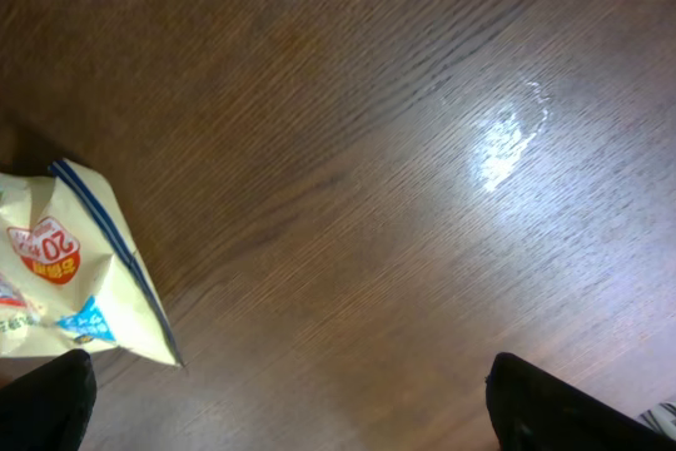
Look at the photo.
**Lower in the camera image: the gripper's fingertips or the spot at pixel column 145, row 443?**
The spot at pixel column 145, row 443

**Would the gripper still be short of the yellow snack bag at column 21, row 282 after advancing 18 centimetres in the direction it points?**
No

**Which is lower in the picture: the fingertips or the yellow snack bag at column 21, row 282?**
The fingertips

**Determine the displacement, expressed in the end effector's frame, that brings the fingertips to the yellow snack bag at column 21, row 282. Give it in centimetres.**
Left by 12.7 centimetres, down by 3.4 centimetres, forward by 9.0 centimetres

